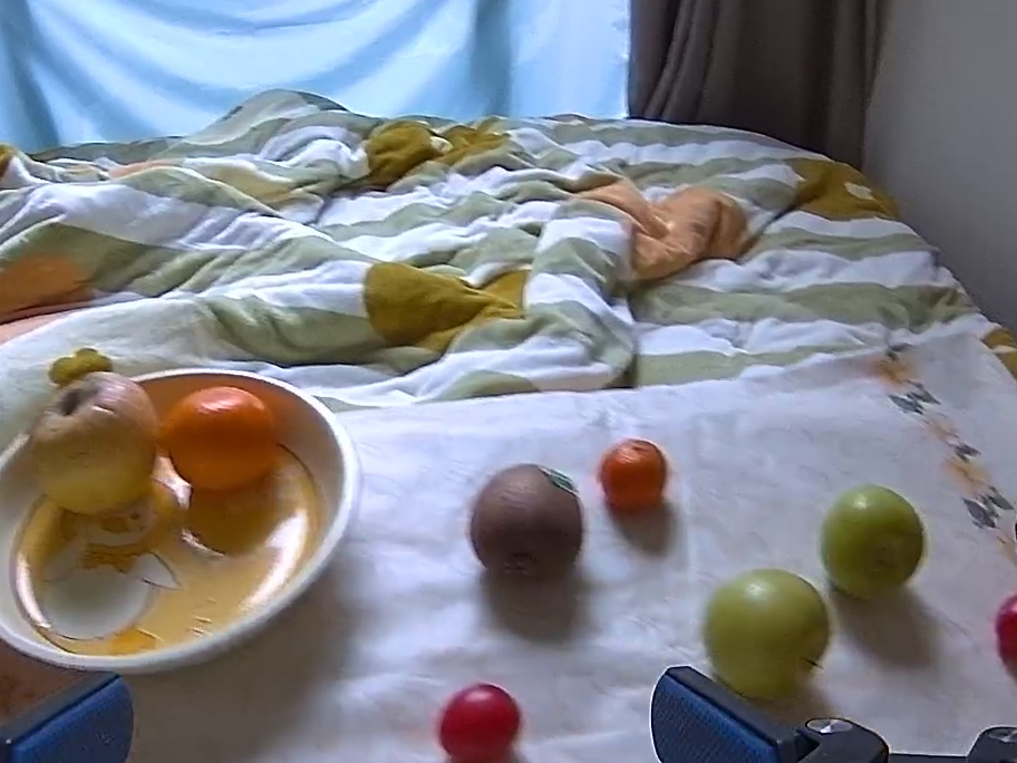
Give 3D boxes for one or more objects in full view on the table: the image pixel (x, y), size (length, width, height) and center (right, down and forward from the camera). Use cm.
1. green apple: [765, 630]; [4.7, 4.1, 4.5]; [10.4, 10.3, 31.4] cm
2. green apple: [873, 541]; [4.6, 3.7, 4.6]; [16.7, 7.5, 35.5] cm

